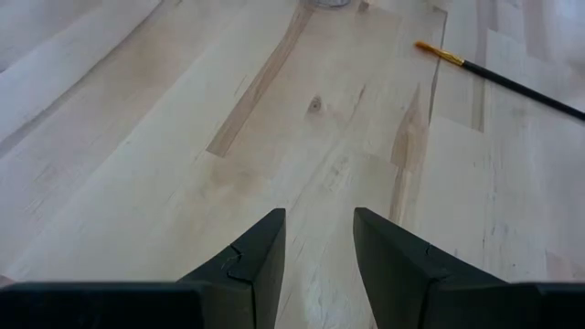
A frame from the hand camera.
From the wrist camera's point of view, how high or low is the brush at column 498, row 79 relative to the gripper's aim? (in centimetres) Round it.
up: 4
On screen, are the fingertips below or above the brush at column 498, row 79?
below
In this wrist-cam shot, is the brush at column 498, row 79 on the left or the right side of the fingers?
right
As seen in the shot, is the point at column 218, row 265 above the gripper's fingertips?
no
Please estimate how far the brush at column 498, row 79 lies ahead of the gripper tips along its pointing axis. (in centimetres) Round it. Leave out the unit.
18
